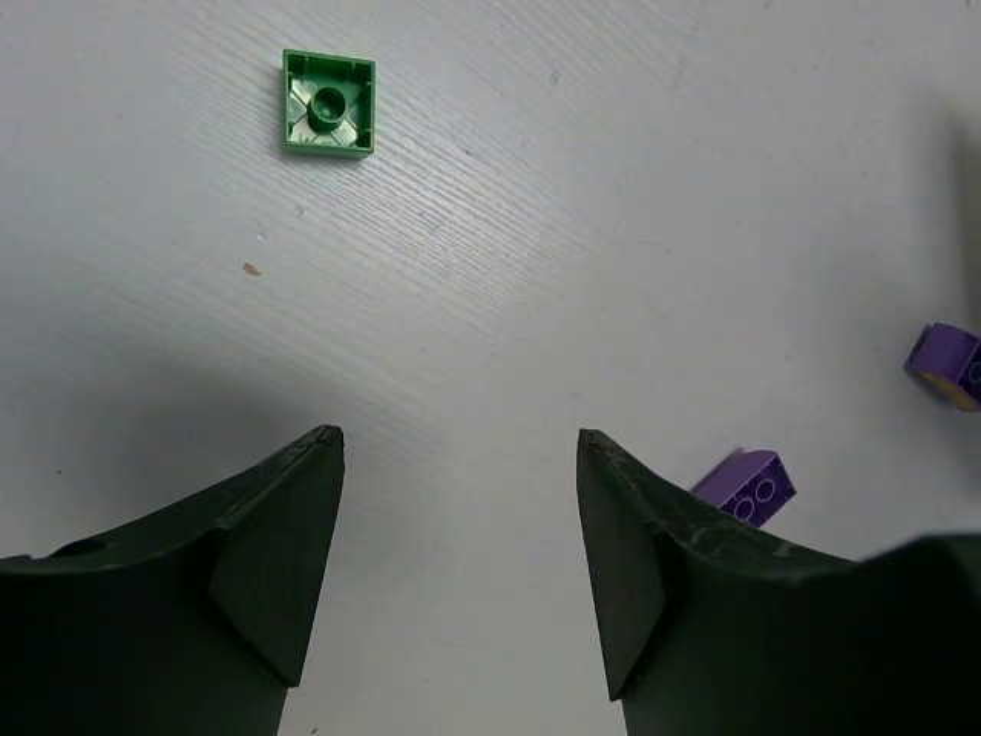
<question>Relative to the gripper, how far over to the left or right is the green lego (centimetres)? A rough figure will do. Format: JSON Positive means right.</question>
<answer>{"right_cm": -5}</answer>
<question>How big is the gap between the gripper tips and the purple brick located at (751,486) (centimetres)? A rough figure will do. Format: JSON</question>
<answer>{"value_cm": 23}</answer>
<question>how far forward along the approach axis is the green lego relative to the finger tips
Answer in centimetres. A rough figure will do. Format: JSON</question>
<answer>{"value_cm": 13}</answer>
